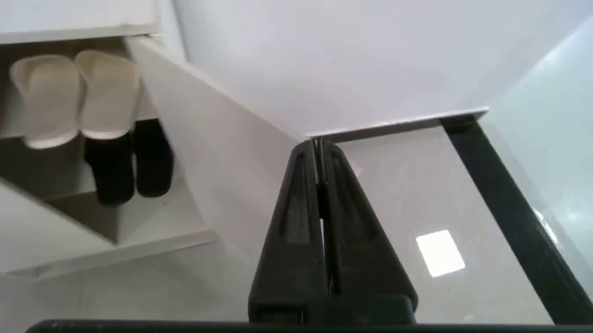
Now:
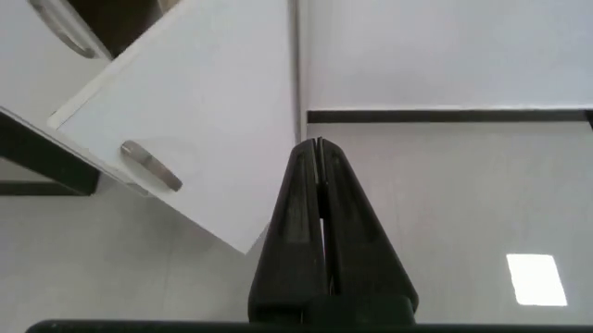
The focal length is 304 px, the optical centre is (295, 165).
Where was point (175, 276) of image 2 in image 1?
out of view
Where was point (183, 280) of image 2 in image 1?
out of view
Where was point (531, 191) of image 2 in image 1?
[422, 180]
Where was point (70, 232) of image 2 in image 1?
out of view
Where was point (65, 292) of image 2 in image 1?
out of view
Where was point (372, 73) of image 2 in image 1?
[271, 104]
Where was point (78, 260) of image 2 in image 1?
out of view
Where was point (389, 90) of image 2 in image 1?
[291, 115]
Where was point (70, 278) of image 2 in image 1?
out of view
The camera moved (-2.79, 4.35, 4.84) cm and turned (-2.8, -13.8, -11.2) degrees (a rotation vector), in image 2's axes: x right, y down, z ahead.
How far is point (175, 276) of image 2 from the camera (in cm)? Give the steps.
Same point in image 1: out of view, so can't triangulate
Estimated depth ≈ 96.6 cm
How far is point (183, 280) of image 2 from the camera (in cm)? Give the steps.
Same point in image 1: out of view, so can't triangulate
Estimated depth ≈ 96.0 cm
